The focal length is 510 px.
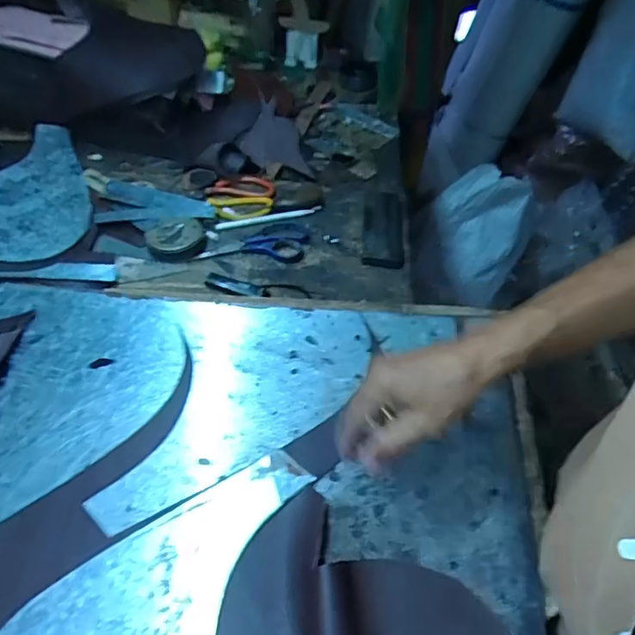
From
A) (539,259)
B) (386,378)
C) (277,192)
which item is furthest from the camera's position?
(539,259)

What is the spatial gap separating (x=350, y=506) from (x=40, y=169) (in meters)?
0.642

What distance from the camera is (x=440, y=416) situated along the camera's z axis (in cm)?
38.0

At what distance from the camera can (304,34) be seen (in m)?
1.022

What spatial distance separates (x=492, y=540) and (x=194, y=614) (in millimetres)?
259

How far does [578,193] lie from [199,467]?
5.091ft

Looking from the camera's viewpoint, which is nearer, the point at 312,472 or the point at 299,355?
the point at 312,472

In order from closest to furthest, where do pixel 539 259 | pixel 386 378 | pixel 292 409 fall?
1. pixel 386 378
2. pixel 292 409
3. pixel 539 259

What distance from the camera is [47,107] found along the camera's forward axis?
2.711 ft

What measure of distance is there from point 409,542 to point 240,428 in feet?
0.629

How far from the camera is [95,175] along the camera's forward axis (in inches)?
31.20

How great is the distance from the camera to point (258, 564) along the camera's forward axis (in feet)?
1.431

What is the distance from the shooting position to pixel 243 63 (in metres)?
1.043

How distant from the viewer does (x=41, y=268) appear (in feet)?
2.101

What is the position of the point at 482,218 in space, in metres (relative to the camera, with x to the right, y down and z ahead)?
(0.394, -0.238, 1.228)

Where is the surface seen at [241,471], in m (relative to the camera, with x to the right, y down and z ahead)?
(-0.072, 0.146, 0.487)

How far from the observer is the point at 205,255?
0.701m

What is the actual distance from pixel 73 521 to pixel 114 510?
0.038 m

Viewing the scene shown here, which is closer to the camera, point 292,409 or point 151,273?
point 292,409

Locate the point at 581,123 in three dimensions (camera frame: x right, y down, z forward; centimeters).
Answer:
(88.1, -64.8, 171.4)

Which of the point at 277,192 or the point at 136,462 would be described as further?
the point at 277,192

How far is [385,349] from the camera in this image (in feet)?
1.887

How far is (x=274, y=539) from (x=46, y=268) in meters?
0.440
